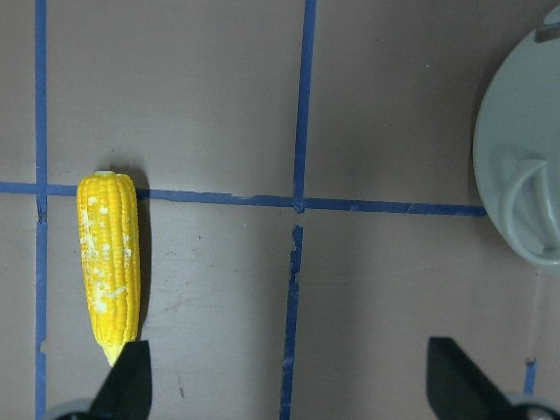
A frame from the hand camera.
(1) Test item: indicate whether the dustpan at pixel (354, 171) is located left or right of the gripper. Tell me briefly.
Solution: I can't tell, because I don't see any dustpan.
